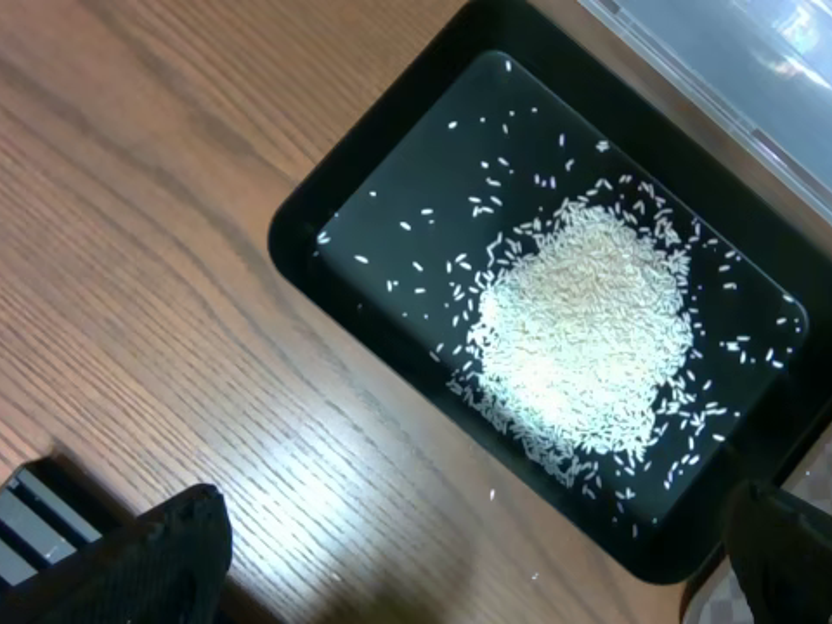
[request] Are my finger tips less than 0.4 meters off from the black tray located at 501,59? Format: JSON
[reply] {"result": true}
